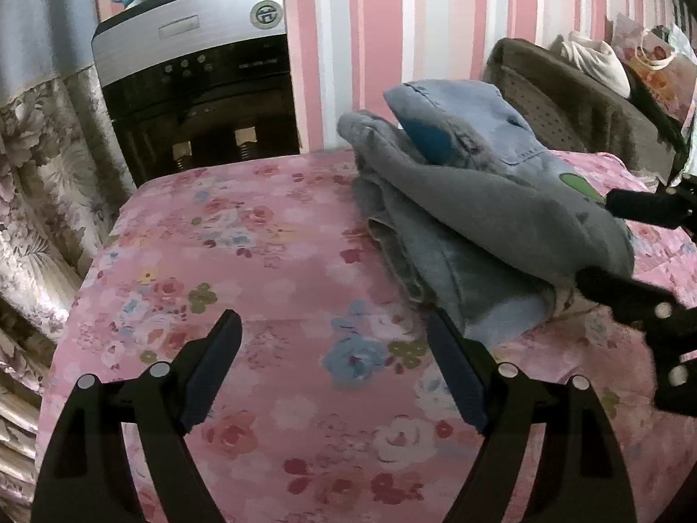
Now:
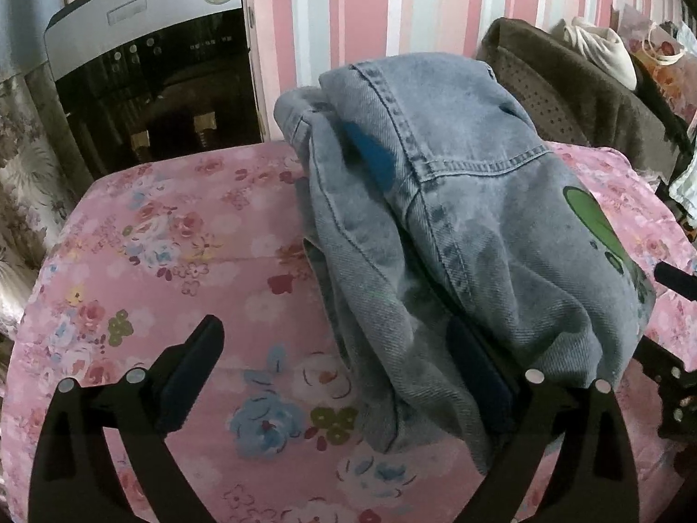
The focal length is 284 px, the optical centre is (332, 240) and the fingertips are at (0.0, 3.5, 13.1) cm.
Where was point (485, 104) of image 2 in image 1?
[496, 118]
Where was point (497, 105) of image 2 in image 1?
[505, 119]
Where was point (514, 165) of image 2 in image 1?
[521, 159]
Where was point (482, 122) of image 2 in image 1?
[495, 131]
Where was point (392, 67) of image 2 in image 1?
[430, 88]
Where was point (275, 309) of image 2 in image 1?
[350, 274]
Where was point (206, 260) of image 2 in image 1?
[282, 241]
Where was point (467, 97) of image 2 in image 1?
[483, 113]
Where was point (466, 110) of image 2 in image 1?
[483, 122]
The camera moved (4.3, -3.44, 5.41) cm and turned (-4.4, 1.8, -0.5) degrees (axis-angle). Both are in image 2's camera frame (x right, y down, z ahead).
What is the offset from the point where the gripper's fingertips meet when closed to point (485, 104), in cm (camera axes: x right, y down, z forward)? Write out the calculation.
Match in image 1: (496, 118)
Lens distortion: too large to triangulate
Depth ≈ 16.6 cm
Right of the camera ≈ 11.1 cm
Down from the camera ≈ -9.8 cm
Offset = (right, down, depth) - fingertips = (11.1, -9.8, 16.6) - (0.0, 3.5, 13.1) = (11.1, -13.3, 3.5) cm
Between the fingers? no
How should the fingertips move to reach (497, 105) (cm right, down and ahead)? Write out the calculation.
Match in image 1: (505, 119)
Lens distortion: too large to triangulate
Depth ≈ 17.0 cm
Right of the camera ≈ 12.5 cm
Down from the camera ≈ -10.2 cm
Offset = (right, down, depth) - fingertips = (12.5, -10.2, 17.0) - (0.0, 3.5, 13.1) = (12.5, -13.7, 3.9) cm
Between the fingers? no
